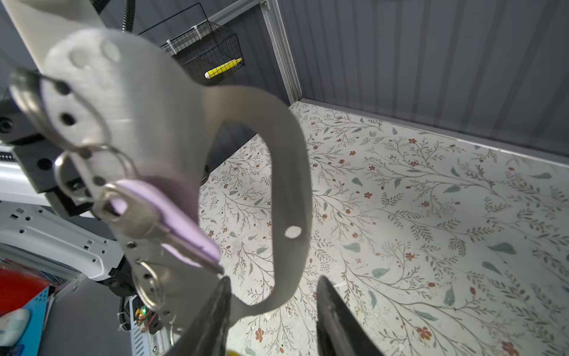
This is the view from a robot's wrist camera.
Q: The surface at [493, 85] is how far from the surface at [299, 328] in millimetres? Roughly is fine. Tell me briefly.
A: That's roughly 581 millimetres.
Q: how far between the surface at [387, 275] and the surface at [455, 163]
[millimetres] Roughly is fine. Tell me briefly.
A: It's about 287 millimetres.
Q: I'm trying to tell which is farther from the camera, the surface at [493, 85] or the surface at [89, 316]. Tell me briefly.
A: The more distant is the surface at [89, 316].
